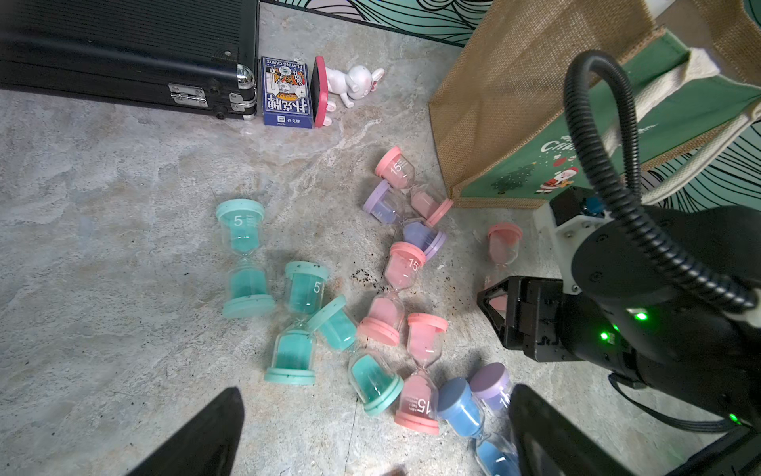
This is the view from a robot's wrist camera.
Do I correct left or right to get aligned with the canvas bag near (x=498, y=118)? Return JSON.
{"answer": "right"}
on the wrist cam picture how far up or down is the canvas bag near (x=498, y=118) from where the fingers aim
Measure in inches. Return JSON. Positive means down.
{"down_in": -2.8}
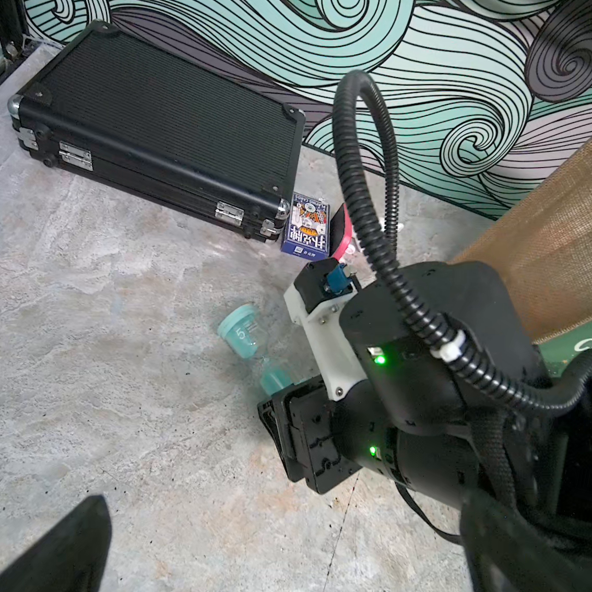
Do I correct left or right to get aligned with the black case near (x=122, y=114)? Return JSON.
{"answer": "left"}
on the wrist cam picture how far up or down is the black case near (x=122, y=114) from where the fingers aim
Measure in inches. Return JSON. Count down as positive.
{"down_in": -3.5}
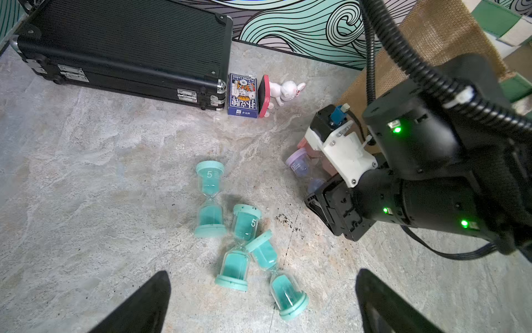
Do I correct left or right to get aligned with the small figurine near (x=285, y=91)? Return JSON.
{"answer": "right"}
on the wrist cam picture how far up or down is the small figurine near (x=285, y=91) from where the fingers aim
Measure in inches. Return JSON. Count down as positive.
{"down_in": -1.9}
